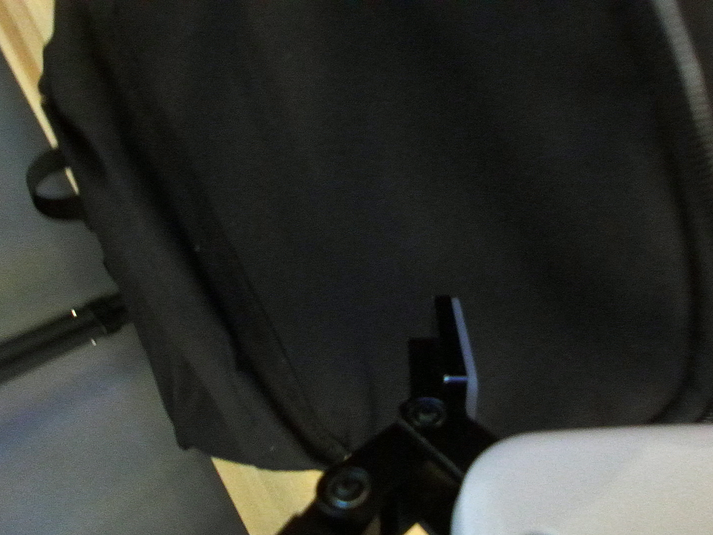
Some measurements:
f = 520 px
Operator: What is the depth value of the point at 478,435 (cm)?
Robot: Maybe 9.5 centimetres.
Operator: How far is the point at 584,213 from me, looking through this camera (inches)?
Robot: The depth is 7.1 inches.
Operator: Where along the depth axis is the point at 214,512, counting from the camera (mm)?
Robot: Its depth is about 736 millimetres.
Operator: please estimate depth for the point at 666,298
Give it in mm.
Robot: About 172 millimetres from the camera.
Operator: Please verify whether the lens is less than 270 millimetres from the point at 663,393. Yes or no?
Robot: yes
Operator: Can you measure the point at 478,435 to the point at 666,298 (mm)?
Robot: roughly 115 millimetres
